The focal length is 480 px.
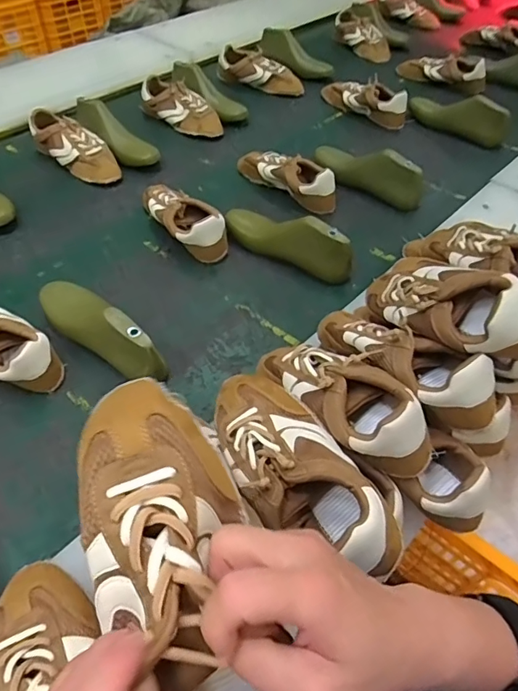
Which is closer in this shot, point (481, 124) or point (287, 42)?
point (481, 124)

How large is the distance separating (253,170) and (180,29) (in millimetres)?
790

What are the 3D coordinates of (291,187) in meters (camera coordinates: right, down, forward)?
(0.061, -0.294, 0.891)

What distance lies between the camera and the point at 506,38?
4.789 feet

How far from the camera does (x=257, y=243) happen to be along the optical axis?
0.805 meters

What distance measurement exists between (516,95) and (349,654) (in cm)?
157.4

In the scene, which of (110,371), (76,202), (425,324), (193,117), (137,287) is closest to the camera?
(425,324)

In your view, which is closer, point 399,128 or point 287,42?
point 399,128

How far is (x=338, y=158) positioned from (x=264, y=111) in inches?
14.03

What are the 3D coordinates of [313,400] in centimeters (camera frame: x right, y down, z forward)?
(5.5, 5.6, 48.6)

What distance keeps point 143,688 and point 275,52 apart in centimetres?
146.5

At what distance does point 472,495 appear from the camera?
1.439 feet

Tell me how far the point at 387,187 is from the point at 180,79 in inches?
22.87

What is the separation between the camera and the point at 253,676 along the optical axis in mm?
208

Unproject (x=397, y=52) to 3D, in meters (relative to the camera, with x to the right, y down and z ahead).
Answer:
(0.435, -0.918, 1.506)

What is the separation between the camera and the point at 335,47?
4.896 ft

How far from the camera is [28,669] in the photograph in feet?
1.195

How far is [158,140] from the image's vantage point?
3.561ft

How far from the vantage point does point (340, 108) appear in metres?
1.181

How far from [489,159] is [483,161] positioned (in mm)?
12

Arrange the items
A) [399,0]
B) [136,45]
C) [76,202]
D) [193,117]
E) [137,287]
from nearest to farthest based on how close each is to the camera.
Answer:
[137,287] → [76,202] → [193,117] → [136,45] → [399,0]

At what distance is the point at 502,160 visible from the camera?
3.396 feet

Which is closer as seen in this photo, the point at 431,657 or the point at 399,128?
the point at 431,657
